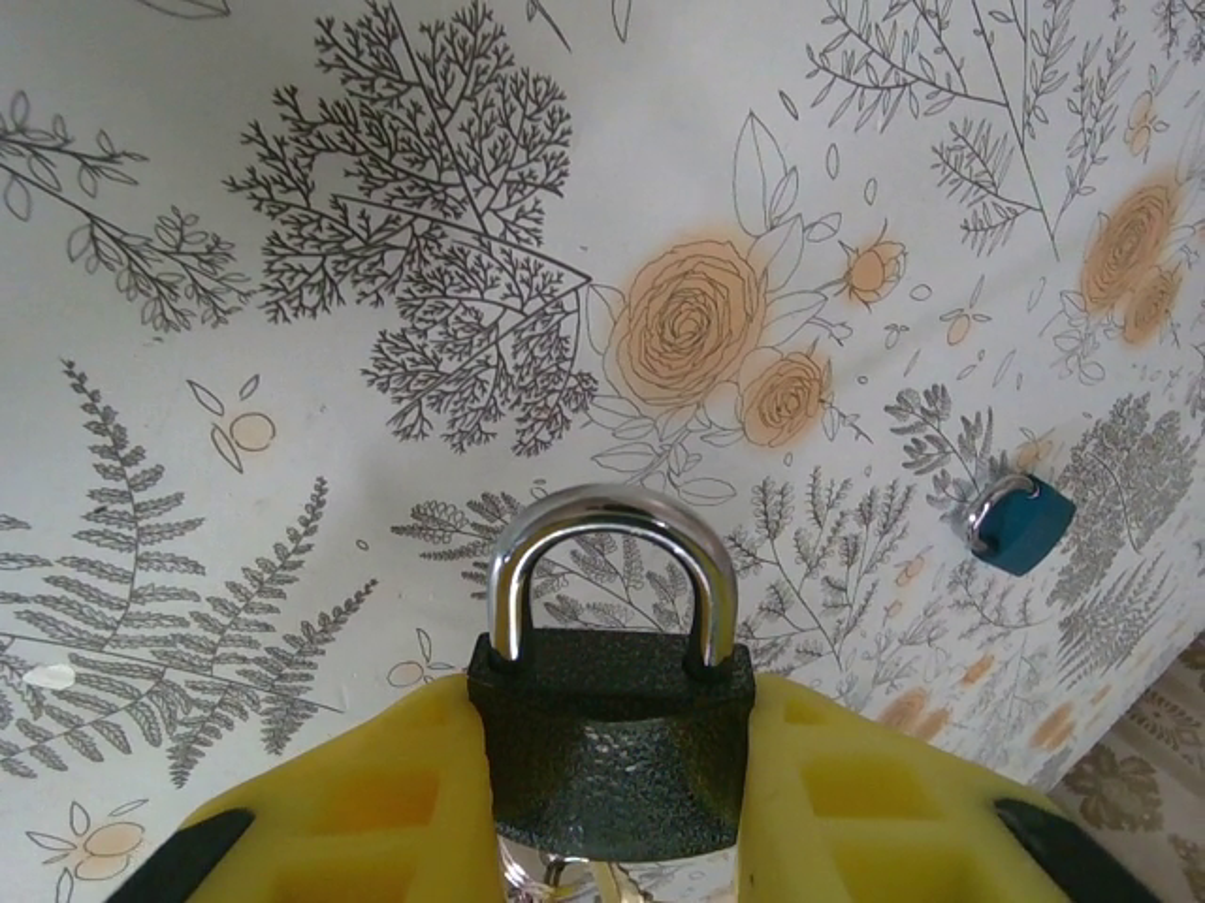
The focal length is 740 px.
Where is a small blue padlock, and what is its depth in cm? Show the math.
Position in the image: (1019, 518)
Endpoints: (987, 562), (1044, 483)
Span in the image = sqrt((1044 - 987)^2 + (562 - 483)^2) = 97 px
Real span: about 3.6 cm
Depth = focal length * real span / span in the image = 740 * 3.6 / 97 = 27.5 cm
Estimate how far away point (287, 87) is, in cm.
10.5
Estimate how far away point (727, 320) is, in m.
0.17
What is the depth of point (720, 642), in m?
0.09
